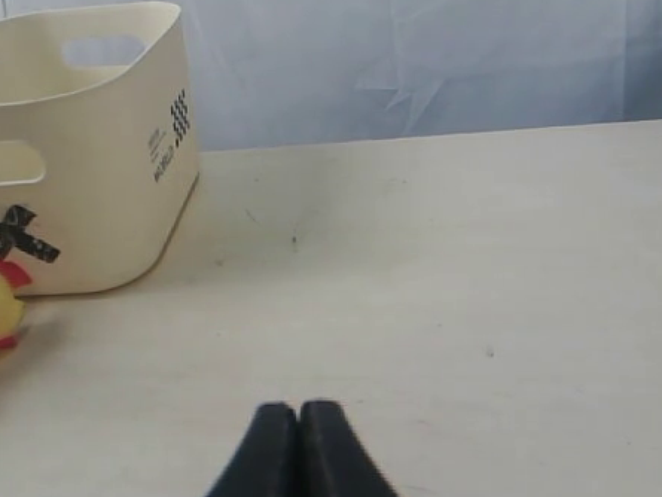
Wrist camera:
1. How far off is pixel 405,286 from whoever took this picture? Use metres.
0.477
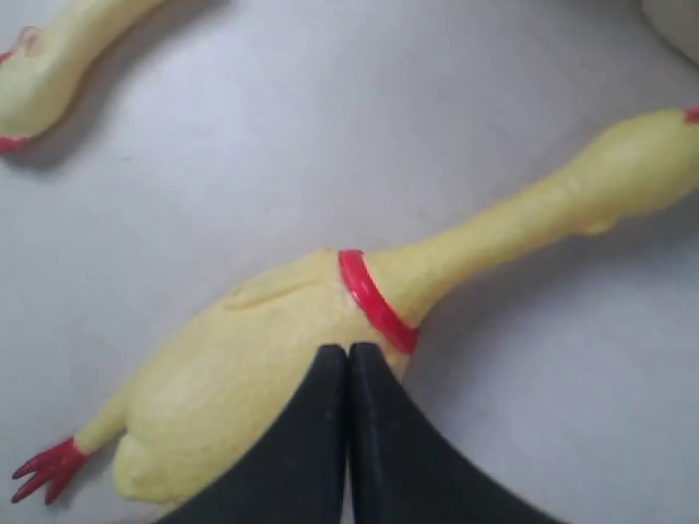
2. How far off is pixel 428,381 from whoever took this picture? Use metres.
0.258
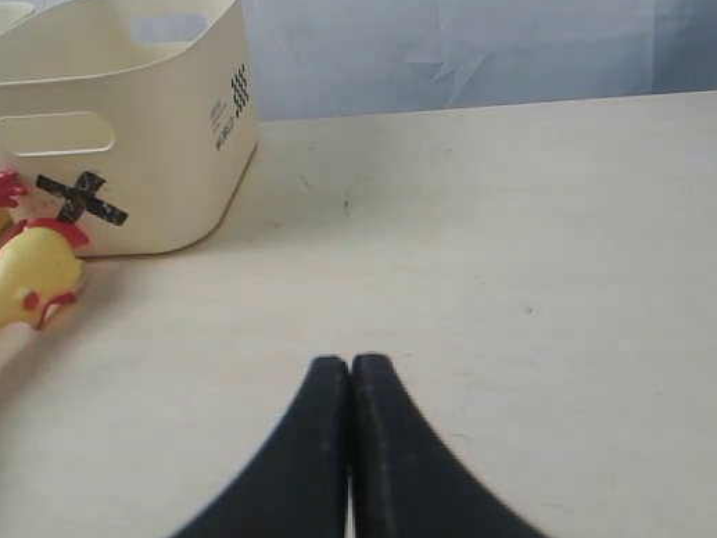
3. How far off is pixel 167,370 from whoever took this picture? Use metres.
0.408
